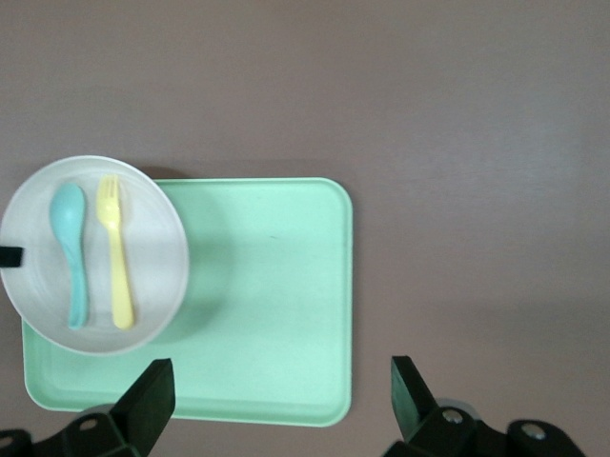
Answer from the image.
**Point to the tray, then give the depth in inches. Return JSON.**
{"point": [267, 286], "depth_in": 15}

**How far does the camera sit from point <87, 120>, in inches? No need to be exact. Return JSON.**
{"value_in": 16}

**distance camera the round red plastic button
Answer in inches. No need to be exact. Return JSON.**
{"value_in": null}

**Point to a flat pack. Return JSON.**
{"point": null}

